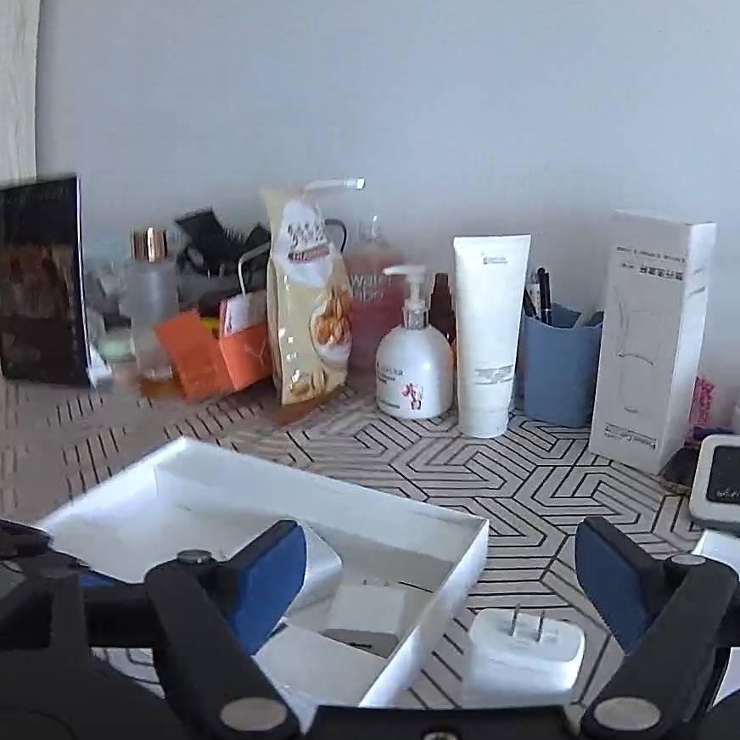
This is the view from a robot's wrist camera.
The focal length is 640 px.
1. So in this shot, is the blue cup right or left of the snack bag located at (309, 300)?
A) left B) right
B
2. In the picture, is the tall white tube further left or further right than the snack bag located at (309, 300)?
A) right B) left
A
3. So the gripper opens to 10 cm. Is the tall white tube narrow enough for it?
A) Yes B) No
A
